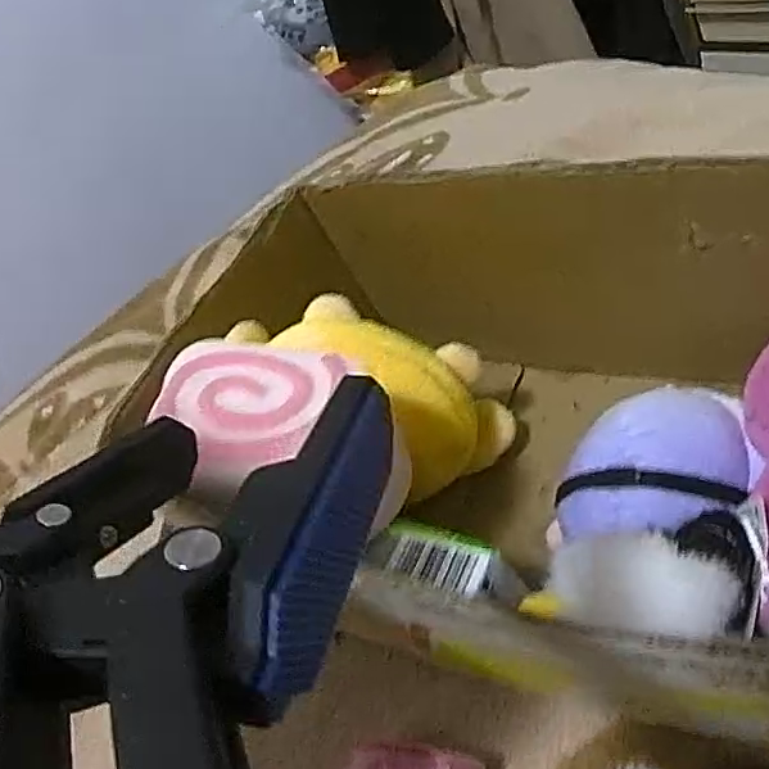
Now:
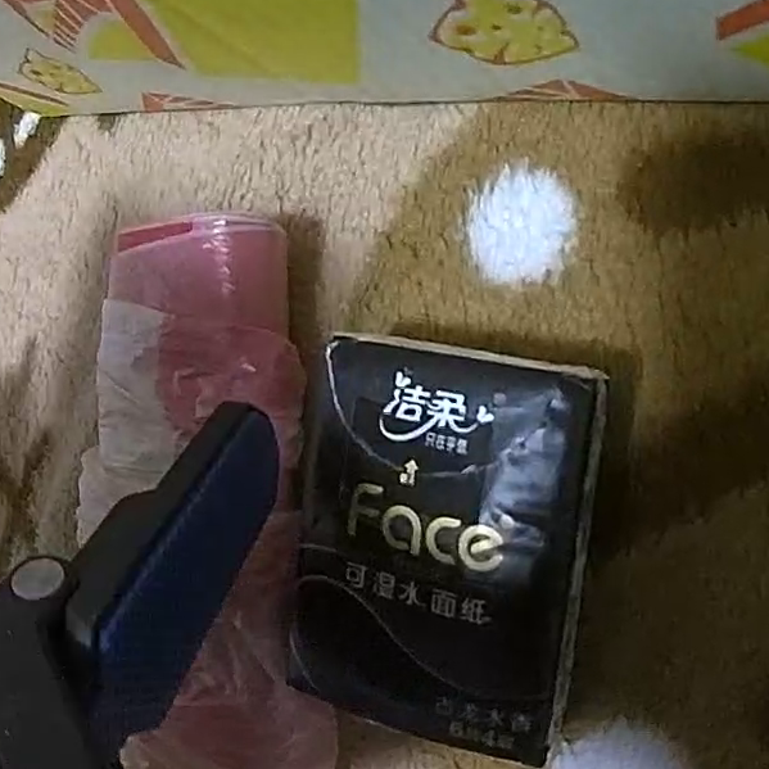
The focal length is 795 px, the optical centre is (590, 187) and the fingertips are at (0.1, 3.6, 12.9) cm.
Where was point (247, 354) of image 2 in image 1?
out of view
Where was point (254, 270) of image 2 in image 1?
out of view
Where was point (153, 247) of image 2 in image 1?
[393, 758]
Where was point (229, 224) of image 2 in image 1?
[456, 760]
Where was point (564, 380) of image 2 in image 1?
out of view
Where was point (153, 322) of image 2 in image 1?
out of view
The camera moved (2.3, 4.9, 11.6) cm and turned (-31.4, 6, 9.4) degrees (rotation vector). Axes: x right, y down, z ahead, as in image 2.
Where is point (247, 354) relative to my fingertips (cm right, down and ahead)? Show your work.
In image 1: out of view, so can't triangulate
Depth by eye ≈ 13.1 cm
Right of the camera ≈ -6.2 cm
Down from the camera ≈ 3.0 cm
Offset = (right, down, depth) − fingertips = (-6.2, 3.0, 13.1) − (0.1, 3.6, 12.9) = (-6.3, -0.6, 0.2) cm
Between the fingers? no
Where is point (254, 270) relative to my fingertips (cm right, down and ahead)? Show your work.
In image 1: out of view, so can't triangulate
Depth by eye ≈ 13.8 cm
Right of the camera ≈ -6.2 cm
Down from the camera ≈ 1.5 cm
Offset = (right, down, depth) − fingertips = (-6.2, 1.5, 13.8) − (0.1, 3.6, 12.9) = (-6.3, -2.1, 0.9) cm
Between the fingers? no
